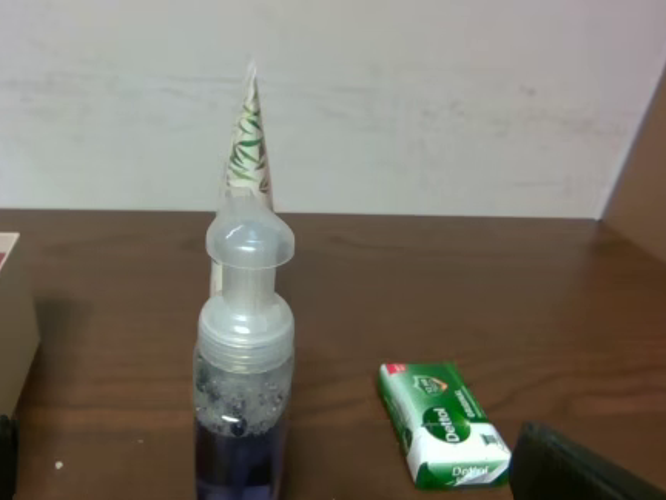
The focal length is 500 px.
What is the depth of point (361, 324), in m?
0.430
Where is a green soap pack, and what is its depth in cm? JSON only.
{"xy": [457, 452], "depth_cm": 28.0}
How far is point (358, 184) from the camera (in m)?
0.619
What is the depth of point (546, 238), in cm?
61.3
